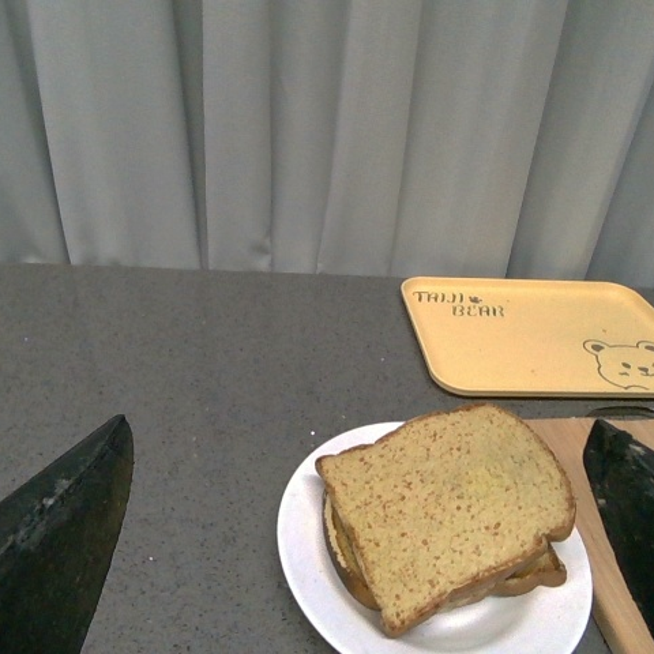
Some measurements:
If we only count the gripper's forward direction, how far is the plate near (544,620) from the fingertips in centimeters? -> 11.1 cm
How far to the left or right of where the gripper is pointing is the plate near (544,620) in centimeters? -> right: 13.2 cm
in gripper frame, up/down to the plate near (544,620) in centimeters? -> down: 23.7 cm
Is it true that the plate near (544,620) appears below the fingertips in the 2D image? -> yes
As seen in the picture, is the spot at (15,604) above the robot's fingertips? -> no
